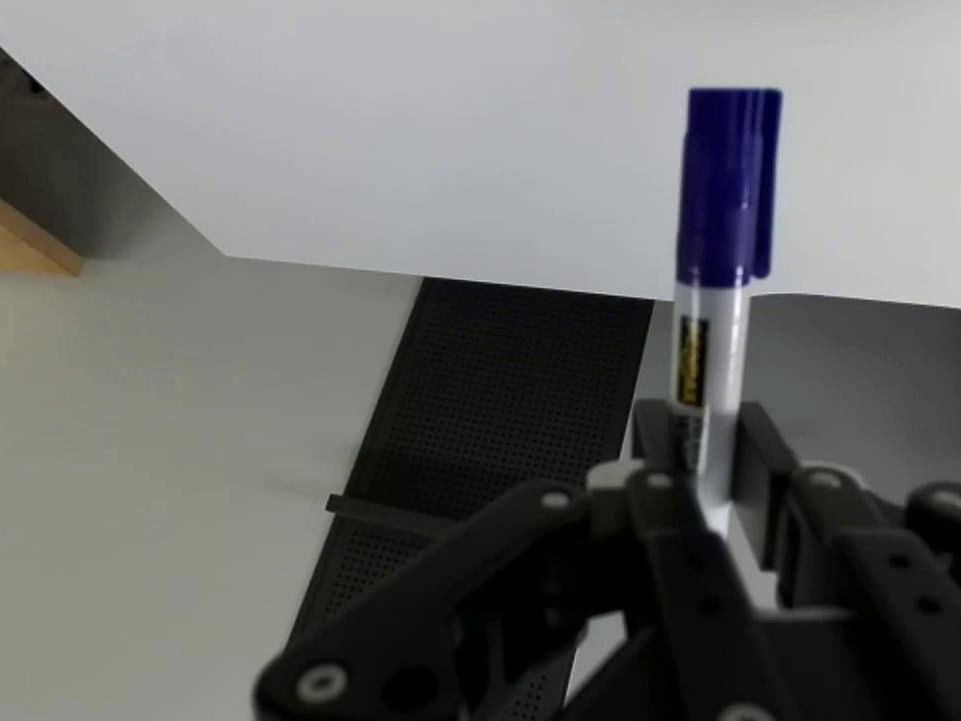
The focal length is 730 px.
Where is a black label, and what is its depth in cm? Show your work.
Location: (690, 394)
Edge pixels: (689, 403), (694, 318)
Span in pixels = sqrt((694 - 689)**2 + (403 - 318)**2) = 85 px
Actual span ~ 1.8 cm
Distance from the camera = focal length * actual span / span in pixels = 730 * 1.8 / 85 = 15.5 cm
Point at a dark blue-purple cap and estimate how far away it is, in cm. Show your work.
Location: (734, 116)
Edge pixels: (722, 286), (734, 89)
Span in pixels = sqrt((734 - 722)**2 + (286 - 89)**2) = 197 px
Actual span ~ 3.7 cm
Distance from the camera = focal length * actual span / span in pixels = 730 * 3.7 / 197 = 13.7 cm
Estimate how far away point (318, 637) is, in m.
0.09
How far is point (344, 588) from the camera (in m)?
0.87
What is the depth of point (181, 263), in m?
1.08
